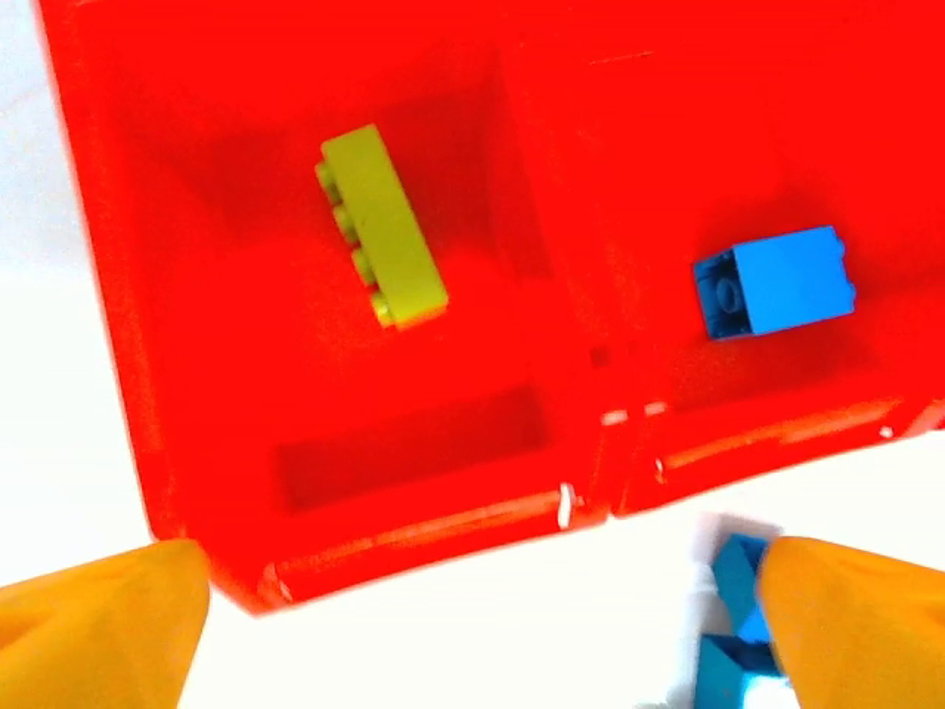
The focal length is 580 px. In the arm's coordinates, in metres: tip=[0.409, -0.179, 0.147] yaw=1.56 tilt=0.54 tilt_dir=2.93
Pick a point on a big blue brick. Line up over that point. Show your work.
Big blue brick: pixel (762, 287)
Where the gripper would land: (447, 489)
Error right in the image ≈ 0.108 m
Error up in the image ≈ 0.064 m
Image right, in the arm's axes = (cos(yaw), sin(yaw)) = (cos(1.56), sin(1.56)) = (0.011, 1.000)
Image up, in the arm's axes = (-sin(yaw), cos(yaw)) = (-1.000, 0.011)
Move = error right × image right + error up × image up = 0.108 × (0.011, 1.000) + 0.064 × (-1.000, 0.011) = (-0.063, 0.109) m
Goal = tip + move = (0.409, -0.179) + (-0.063, 0.109) = (0.346, -0.070) m
Length of the move = √((-0.063)² + 0.109²) = 0.126 m
Lined up to begin with (within 0.02 m)? 0.126 ≥ 0.02, so no
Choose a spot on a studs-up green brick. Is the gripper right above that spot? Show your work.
Studs-up green brick: pixel (375, 220)
Where the gripper would land: (447, 489)
Error right in the image ≈ -0.023 m
Error up in the image ≈ 0.086 m
Image right, in the arm's axes = (cos(yaw), sin(yaw)) = (cos(1.56), sin(1.56)) = (0.011, 1.000)
Image up, in the arm's axes = (-sin(yaw), cos(yaw)) = (-1.000, 0.011)
Move = error right × image right + error up × image up = -0.023 × (0.011, 1.000) + 0.086 × (-1.000, 0.011) = (-0.086, -0.022) m
Goal = tip + move = (0.409, -0.179) + (-0.086, -0.022) = (0.323, -0.201) m
Length of the move = √((-0.086)² + (-0.022)²) = 0.089 m
Lined up (within 0.02 m)? 0.089 ≥ 0.02, so no
